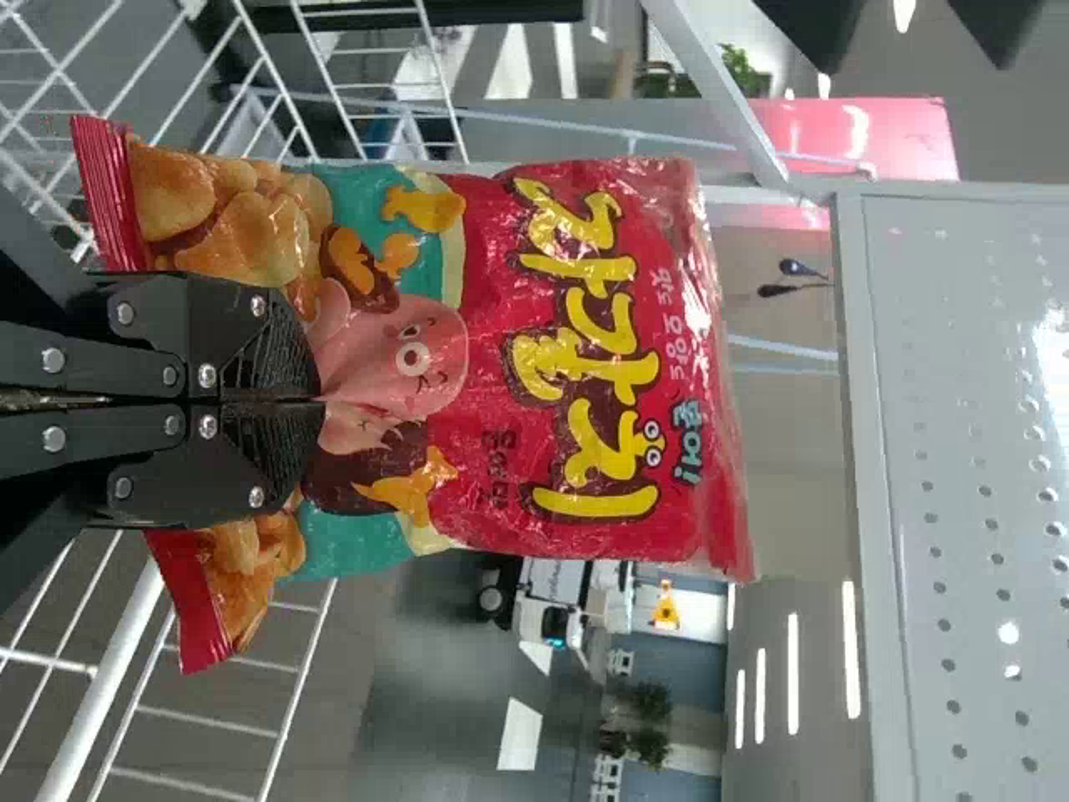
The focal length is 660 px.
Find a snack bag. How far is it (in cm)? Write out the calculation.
Pixel: (518, 329)
Edges: (413, 554), (414, 171)
Span in pixels = sqrt((414 - 413)^2 + (554 - 171)^2) = 383 px
Real span: about 12.1 cm
Depth = focal length * real span / span in pixels = 660 * 12.1 / 383 = 20.9 cm
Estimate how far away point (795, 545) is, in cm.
173.8
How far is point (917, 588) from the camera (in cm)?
28.6
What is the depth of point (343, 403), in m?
0.182
